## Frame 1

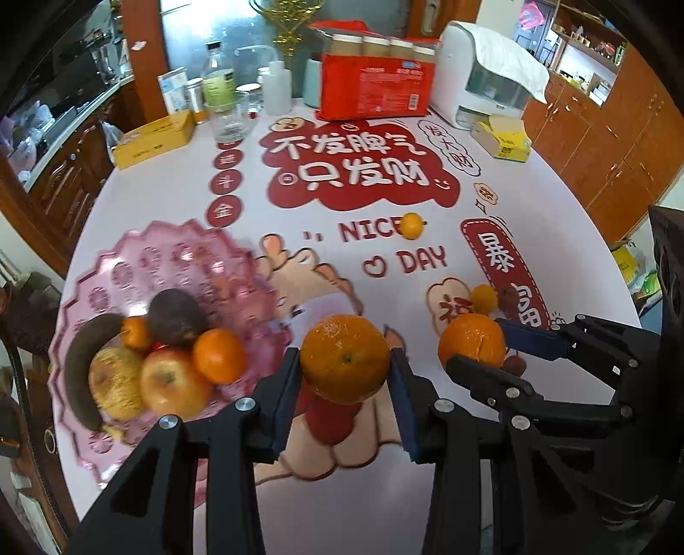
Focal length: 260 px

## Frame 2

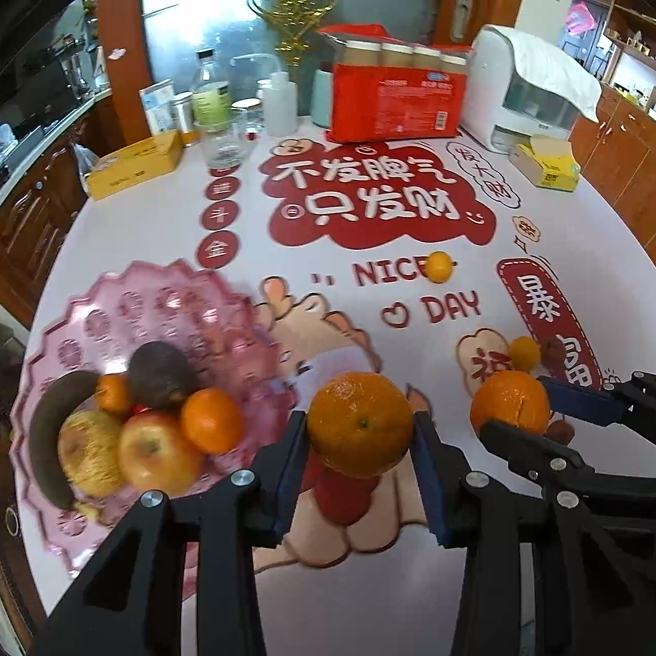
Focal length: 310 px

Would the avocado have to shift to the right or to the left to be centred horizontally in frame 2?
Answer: right
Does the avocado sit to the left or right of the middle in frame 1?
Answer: left
